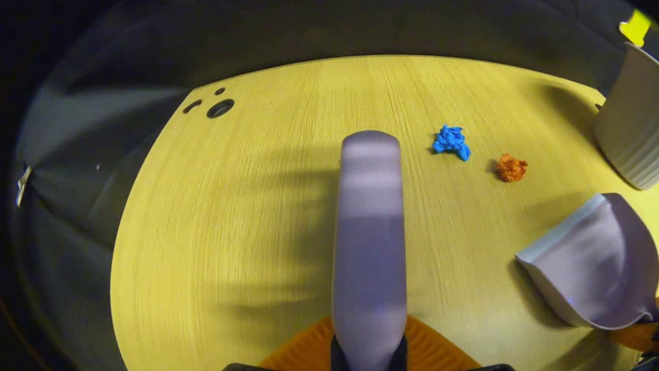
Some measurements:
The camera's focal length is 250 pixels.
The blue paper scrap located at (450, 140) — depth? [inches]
Close to 9 in.
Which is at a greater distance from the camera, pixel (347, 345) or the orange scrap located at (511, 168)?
That's the orange scrap located at (511, 168).
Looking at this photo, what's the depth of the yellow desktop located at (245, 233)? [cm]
Roughly 23 cm from the viewpoint.
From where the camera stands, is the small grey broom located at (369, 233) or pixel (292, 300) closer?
The small grey broom located at (369, 233) is in front.
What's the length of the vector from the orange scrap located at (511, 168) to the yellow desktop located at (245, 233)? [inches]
Approximately 11 in.
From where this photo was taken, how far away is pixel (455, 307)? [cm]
16 cm from the camera.
